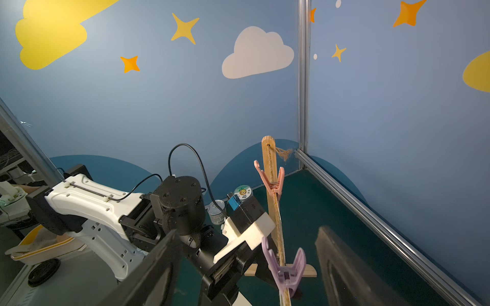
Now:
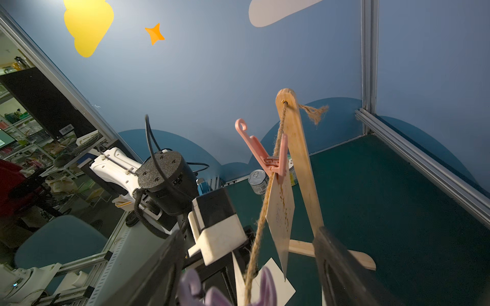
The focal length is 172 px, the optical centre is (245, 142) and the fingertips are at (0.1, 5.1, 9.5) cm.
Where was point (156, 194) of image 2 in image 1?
[180, 213]
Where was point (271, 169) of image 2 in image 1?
[274, 190]
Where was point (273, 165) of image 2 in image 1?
[274, 187]
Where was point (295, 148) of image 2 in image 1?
[275, 178]
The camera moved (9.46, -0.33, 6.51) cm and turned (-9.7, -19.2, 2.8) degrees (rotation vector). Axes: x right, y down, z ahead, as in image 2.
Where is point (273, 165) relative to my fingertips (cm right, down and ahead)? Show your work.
In image 1: (274, 187)
Lens distortion: small
Without the rotation = (274, 187) rotated by (9.7, 19.2, -2.8) degrees = (339, 157)
Shift in x = 339 - 273 = 66 px
Pixels from centre = 339 - 245 = 94 px
Depth = (focal length * move right - pixels from centre * move ahead) / shift = (172 * 9.46 - 94 * 6.51) / 66 = (1627.12 - 611.94) / 66 = 1015.18 / 66 = 15.4 cm
Right of the camera ≈ 2.6 cm
Down from the camera ≈ 1.9 cm
From the fingertips = (right, down, depth) - fingertips = (2.6, 1.9, 15.4) - (0.1, 5.1, 9.5) = (2.5, -3.2, 5.9) cm
Would closing now pinch that exact spot? no
